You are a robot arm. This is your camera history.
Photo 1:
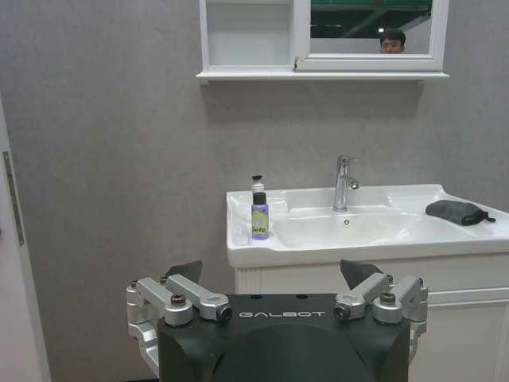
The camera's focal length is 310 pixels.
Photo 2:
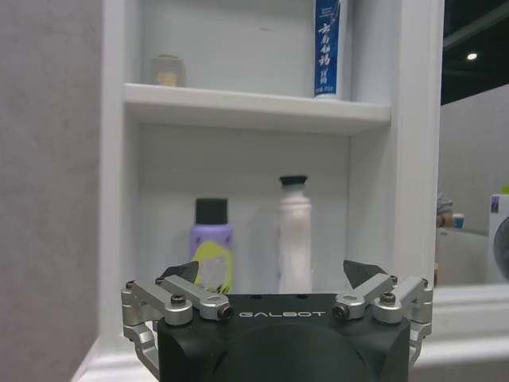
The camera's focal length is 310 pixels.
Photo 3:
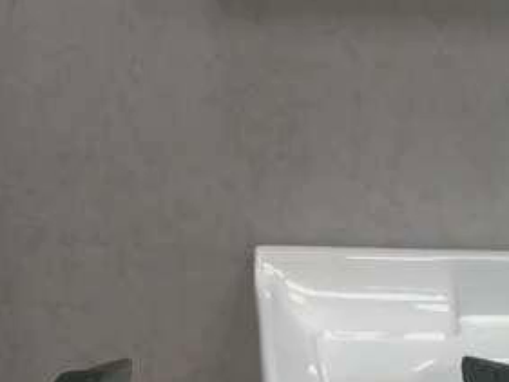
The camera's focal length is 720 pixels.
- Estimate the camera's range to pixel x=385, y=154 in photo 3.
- approx. 0.745 m
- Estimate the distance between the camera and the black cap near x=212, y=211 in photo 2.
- approx. 0.310 m
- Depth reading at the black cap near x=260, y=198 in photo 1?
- approx. 0.785 m
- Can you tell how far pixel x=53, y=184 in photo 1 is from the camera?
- approx. 1.029 m
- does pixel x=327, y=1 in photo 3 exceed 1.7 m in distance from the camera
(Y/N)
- N
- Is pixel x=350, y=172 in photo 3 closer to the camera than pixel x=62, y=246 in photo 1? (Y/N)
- Y
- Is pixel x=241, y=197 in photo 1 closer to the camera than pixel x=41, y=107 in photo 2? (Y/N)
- N
